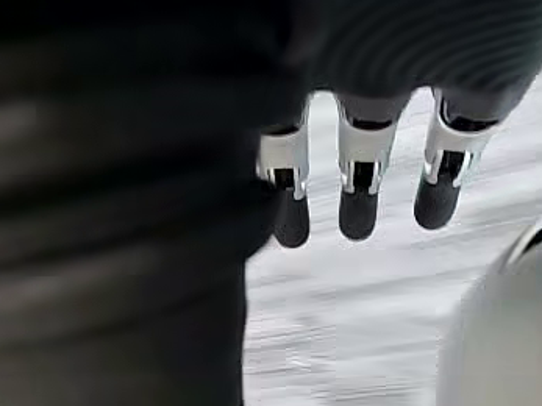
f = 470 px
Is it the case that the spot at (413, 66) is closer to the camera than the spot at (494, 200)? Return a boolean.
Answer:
True
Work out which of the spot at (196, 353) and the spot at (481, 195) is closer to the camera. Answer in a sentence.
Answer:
The nearer to the camera, of the spot at (196, 353) and the spot at (481, 195), is the spot at (196, 353).
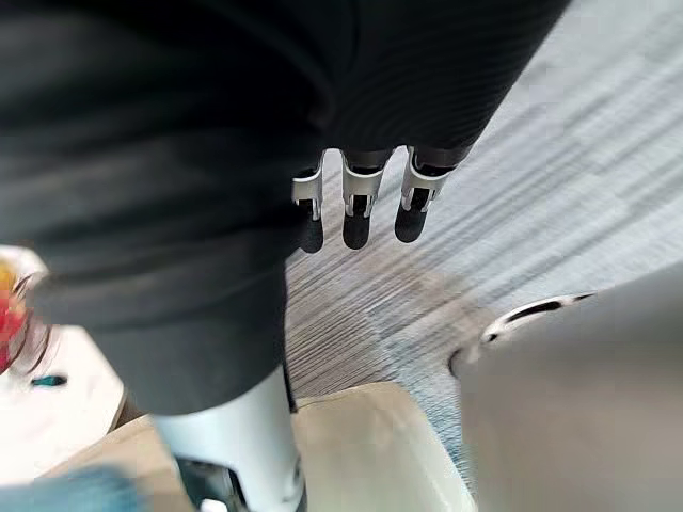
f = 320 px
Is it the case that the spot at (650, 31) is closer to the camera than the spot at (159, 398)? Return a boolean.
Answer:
False
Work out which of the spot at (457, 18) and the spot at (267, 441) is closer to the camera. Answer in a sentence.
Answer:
The nearer to the camera, of the spot at (457, 18) and the spot at (267, 441), is the spot at (457, 18).
